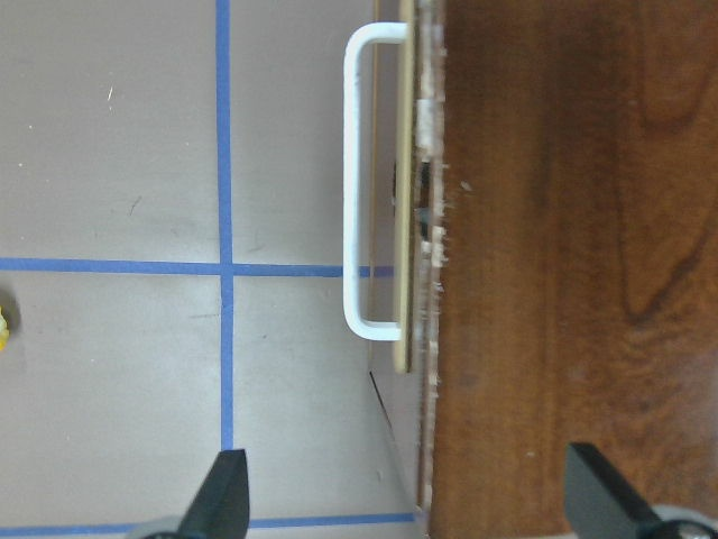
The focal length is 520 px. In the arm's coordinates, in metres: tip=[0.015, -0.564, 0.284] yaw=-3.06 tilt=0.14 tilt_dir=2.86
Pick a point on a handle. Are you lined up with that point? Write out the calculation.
Handle: at (377, 33)
Going straight down, the gripper lands at: (334, 285)
Offset right in the picture ≈ 0.015 m
Offset up in the picture ≈ 0.158 m
Picture right, in the arm's axes = (cos(yaw), sin(yaw)) = (cos(-3.06), sin(-3.06)) = (-0.997, -0.082)
Picture up, in the arm's axes = (-sin(yaw), cos(yaw)) = (0.082, -0.997)
Move = offset right * picture right + offset up * picture up = 0.015 * (-0.997, -0.082) + 0.158 * (0.082, -0.997) = (-0.002, -0.159) m
Target = tip + move = (0.015, -0.564) + (-0.002, -0.159) = (0.013, -0.723) m
Distance to move = sqrt((-0.002)^2 + (-0.159)^2) = 0.159 m
Lined up (within 0.02 m)? 0.159 >= 0.02, so no
